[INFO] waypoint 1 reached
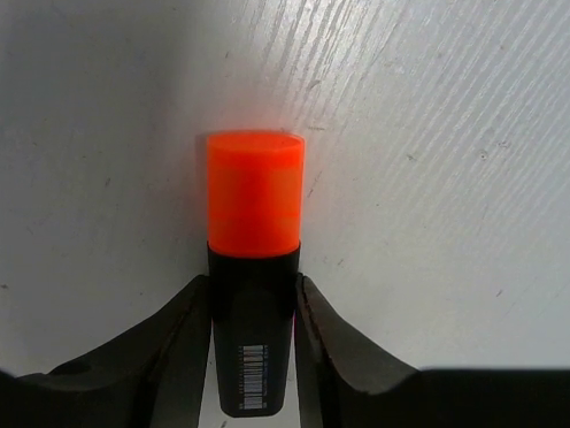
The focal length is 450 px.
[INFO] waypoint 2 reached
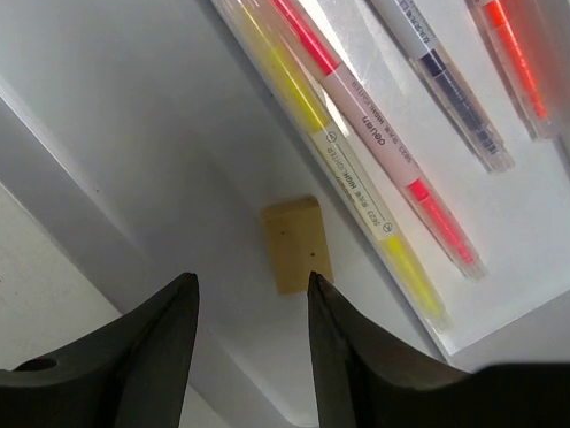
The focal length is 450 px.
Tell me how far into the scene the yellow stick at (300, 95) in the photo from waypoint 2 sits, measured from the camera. Roughly 6.0 inches.
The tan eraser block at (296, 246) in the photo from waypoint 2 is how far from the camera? Roughly 6.5 inches.
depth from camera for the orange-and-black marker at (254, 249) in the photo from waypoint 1 Roughly 4.9 inches.
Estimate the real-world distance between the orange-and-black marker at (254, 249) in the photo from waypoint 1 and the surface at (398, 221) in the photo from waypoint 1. Roughly 2.0 inches.
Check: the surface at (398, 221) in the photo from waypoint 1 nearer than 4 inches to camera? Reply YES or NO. NO.
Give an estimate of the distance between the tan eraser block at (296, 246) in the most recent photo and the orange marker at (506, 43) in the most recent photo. Roughly 3.9 inches.
